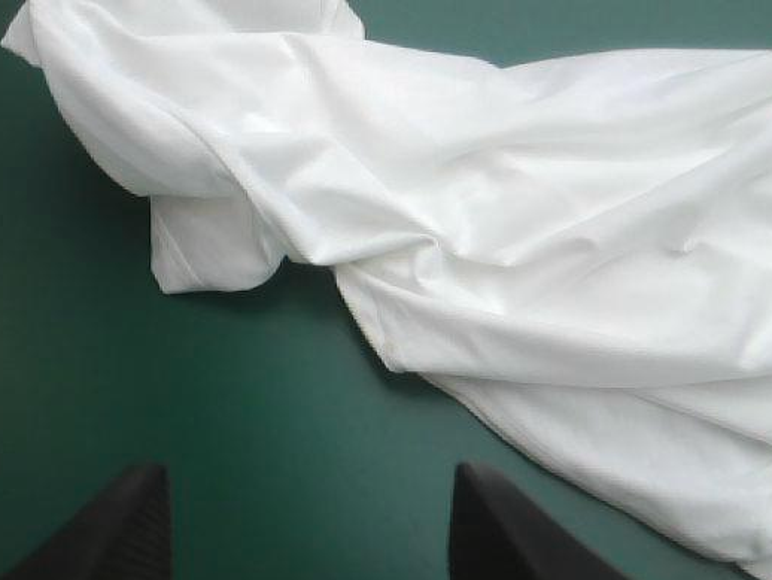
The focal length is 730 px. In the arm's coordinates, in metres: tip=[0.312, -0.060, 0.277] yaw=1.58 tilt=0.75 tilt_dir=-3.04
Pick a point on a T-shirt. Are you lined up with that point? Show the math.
T-shirt: pixel (492, 239)
Going straight down, the gripper lands at: (358, 575)
Gap right in the picture ≈ 0.070 m
Gap up in the picture ≈ 0.144 m
Picture right, in the arm's axes = (cos(yaw), sin(yaw)) = (cos(1.58), sin(1.58)) = (-0.009, 1.000)
Picture up, in the arm's axes = (-sin(yaw), cos(yaw)) = (-1.000, -0.009)
Move = gap right × picture right + gap up × picture up = 0.070 × (-0.009, 1.000) + 0.144 × (-1.000, -0.009) = (-0.145, 0.069) m
New position = tip + move = (0.312, -0.060) + (-0.145, 0.069) = (0.167, 0.009) m
Distance to move = √((-0.145)² + 0.069²) = 0.161 m
Lined up (within 0.02 m)? 0.161 ≥ 0.02, so no
